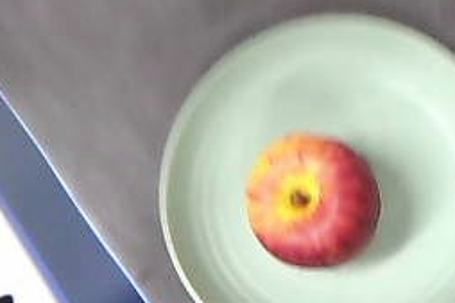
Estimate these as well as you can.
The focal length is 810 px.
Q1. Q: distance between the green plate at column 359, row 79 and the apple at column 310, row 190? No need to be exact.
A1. Around 0.10 meters

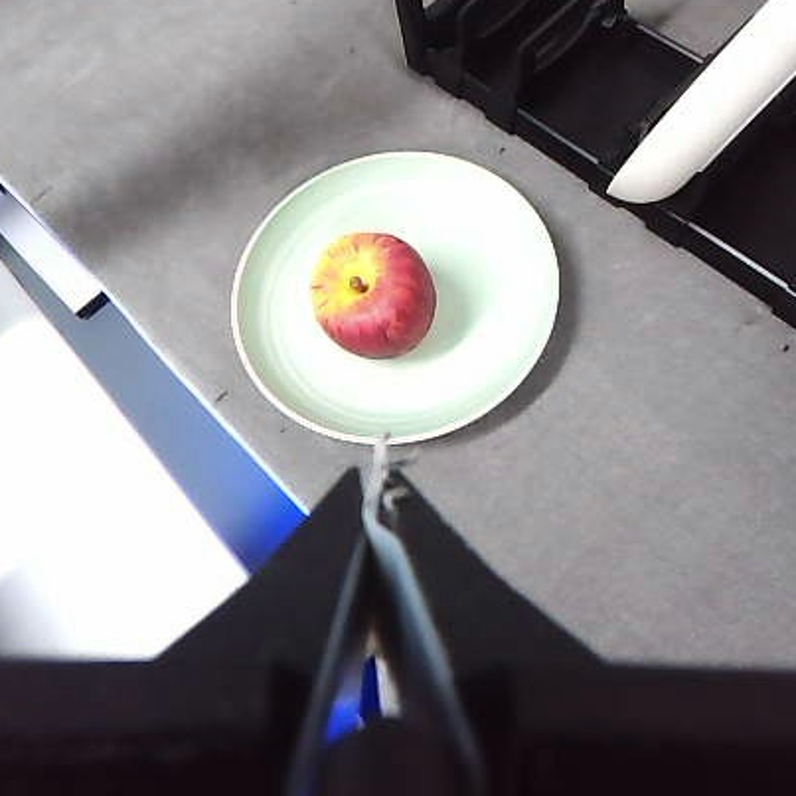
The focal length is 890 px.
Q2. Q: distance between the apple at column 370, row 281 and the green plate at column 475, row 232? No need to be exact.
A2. Around 0.10 meters

